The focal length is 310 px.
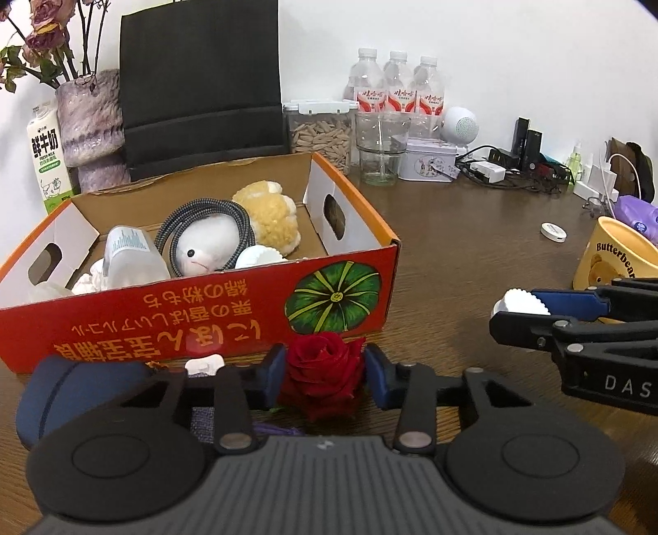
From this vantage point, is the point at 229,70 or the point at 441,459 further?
the point at 229,70

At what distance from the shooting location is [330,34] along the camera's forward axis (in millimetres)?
433

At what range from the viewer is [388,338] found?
21.0 centimetres

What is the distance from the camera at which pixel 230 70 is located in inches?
14.00

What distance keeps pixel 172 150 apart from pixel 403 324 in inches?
16.47

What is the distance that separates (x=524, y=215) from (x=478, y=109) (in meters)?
0.322

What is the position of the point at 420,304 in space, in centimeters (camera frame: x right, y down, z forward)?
(7.5, 2.3, 24.0)

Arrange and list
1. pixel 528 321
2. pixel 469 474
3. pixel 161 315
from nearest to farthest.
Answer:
pixel 469 474
pixel 528 321
pixel 161 315

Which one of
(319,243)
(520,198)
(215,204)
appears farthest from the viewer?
(520,198)

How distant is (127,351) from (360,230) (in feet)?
0.603

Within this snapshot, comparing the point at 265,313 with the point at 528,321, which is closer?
the point at 528,321

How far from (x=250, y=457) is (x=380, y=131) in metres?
0.498

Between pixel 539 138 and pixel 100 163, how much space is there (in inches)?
35.98

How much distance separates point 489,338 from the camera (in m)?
0.206

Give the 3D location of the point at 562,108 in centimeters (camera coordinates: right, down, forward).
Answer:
(65.0, -46.3, 56.3)

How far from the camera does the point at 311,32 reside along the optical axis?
425 mm

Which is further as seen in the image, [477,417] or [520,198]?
[520,198]

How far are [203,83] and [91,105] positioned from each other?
19.1 cm

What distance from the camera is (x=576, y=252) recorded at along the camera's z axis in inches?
12.38

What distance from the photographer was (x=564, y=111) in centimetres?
57.0

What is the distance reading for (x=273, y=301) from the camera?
171 mm

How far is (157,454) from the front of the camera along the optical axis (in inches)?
1.92

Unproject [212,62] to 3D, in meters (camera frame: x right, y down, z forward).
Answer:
(-0.165, -0.308, 0.344)
